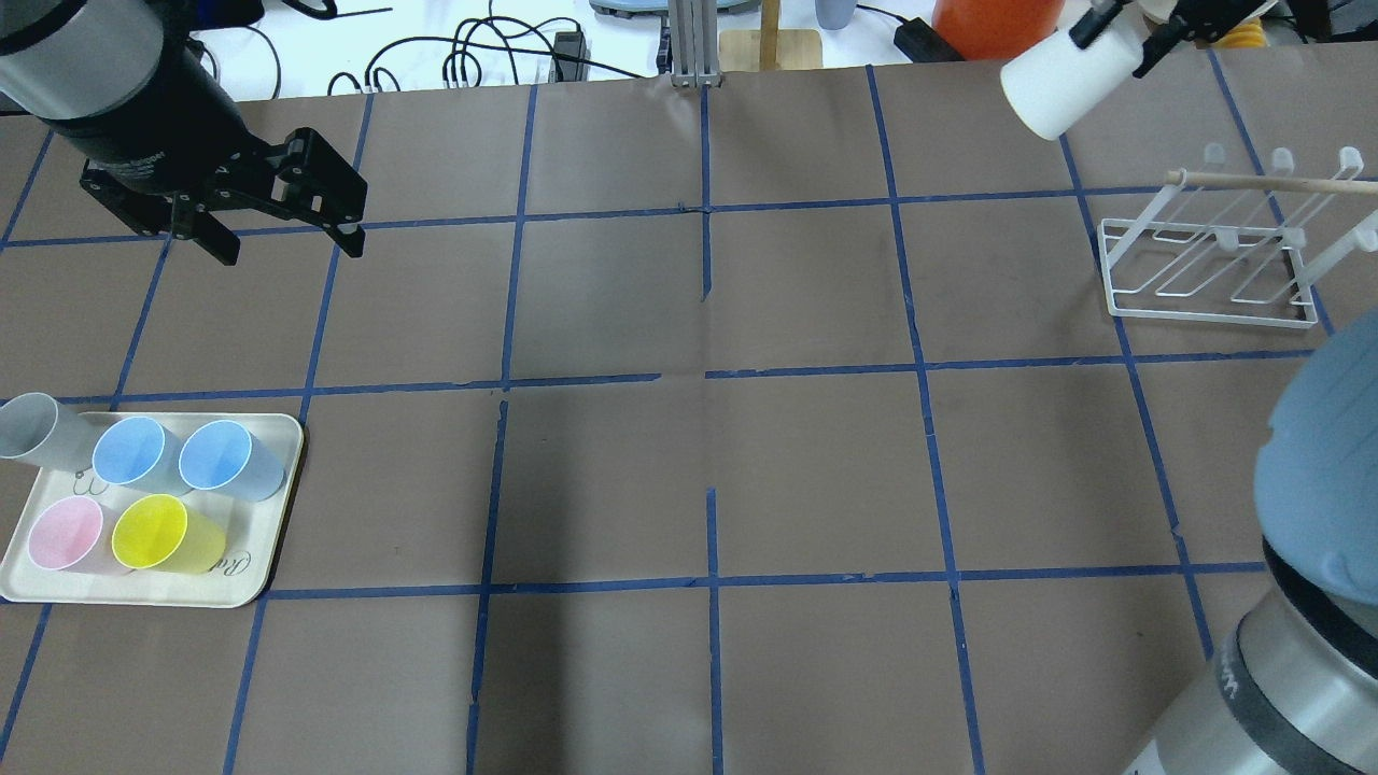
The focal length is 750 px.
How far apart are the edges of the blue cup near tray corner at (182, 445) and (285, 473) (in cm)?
10.1
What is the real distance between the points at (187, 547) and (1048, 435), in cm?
91.6
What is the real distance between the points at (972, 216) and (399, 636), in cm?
82.9
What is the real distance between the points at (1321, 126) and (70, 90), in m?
1.303
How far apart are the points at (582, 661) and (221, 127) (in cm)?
56.6
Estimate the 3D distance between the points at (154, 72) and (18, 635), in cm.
75.9
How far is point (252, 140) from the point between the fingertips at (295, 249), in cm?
11.1
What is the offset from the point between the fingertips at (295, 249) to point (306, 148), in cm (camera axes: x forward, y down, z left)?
-9.7, -4.0, -5.7
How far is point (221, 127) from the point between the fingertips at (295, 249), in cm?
13.3
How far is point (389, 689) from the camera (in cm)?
76.0
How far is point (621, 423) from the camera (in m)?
0.868
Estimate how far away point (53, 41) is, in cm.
32.0
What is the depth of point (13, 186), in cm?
106.6
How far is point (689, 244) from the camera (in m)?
0.958
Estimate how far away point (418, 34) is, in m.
1.250
